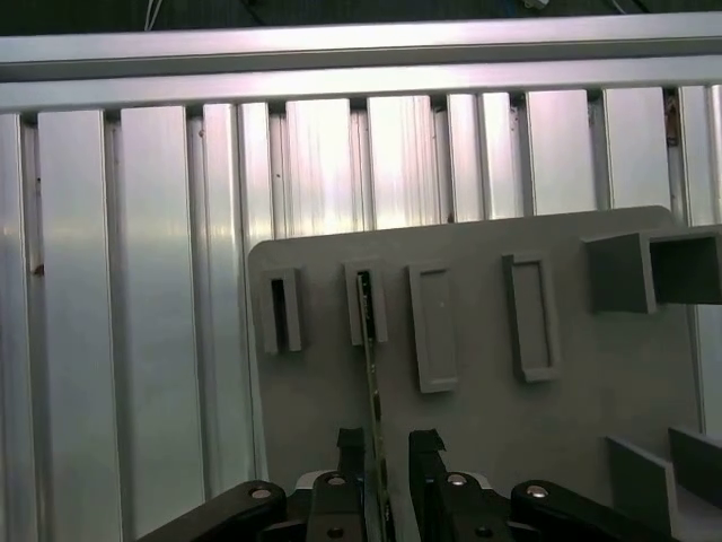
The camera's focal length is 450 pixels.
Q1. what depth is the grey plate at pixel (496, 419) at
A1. 209 millimeters

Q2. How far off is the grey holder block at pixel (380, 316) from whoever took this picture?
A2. 189 millimeters

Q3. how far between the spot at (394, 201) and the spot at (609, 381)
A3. 134 millimeters

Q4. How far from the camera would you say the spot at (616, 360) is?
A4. 212 millimeters

